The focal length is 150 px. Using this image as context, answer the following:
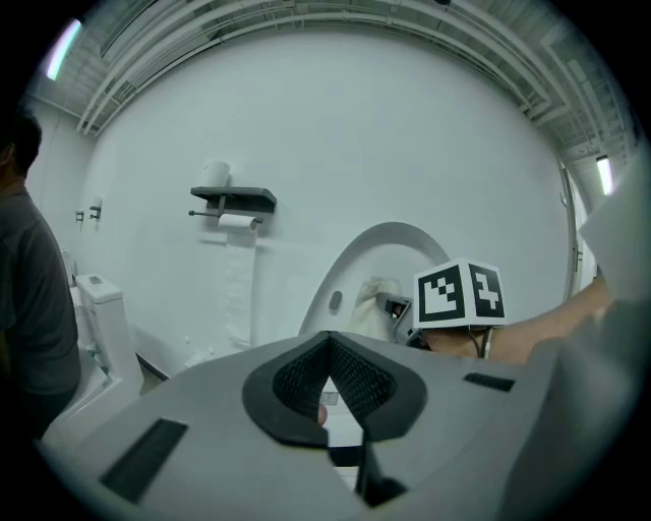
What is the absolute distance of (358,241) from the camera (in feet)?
1.01

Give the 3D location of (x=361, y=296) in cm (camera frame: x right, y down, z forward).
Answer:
(7.1, 7.6, 29.8)

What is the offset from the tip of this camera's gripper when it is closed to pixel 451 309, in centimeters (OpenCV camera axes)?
(10.9, -0.6, 0.6)

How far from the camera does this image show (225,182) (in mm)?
436

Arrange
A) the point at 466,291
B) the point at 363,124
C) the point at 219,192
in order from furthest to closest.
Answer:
the point at 363,124
the point at 219,192
the point at 466,291

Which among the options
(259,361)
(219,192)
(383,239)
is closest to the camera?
(259,361)

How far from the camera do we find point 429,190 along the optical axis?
1.505ft

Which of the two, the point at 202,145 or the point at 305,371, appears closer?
the point at 305,371

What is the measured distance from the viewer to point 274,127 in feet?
1.52

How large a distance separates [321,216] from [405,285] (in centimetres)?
31.1

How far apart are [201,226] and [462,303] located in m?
0.72

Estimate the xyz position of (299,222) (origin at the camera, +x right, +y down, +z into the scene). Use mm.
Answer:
(-84, -115, 473)

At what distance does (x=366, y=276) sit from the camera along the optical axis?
321 mm

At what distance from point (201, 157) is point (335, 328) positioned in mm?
811

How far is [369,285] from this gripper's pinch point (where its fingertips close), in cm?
19.6

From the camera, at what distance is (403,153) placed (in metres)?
0.46

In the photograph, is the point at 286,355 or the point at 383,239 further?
the point at 383,239

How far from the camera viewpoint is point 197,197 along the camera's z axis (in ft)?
1.57

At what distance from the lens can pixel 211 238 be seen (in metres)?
0.48

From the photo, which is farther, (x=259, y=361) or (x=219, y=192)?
(x=219, y=192)

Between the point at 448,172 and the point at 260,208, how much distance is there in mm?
708

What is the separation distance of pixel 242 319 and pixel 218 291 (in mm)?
159

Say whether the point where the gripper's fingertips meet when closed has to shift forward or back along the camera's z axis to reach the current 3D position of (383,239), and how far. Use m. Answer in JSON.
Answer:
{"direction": "forward", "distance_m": 0.227}

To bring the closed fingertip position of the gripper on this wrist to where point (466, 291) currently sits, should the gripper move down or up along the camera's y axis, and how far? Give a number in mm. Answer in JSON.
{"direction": "up", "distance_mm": 24}

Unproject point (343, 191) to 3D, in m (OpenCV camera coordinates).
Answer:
(0.055, -0.215, 0.466)

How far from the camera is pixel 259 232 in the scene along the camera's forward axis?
47.7cm

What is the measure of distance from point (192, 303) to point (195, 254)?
7.93 inches
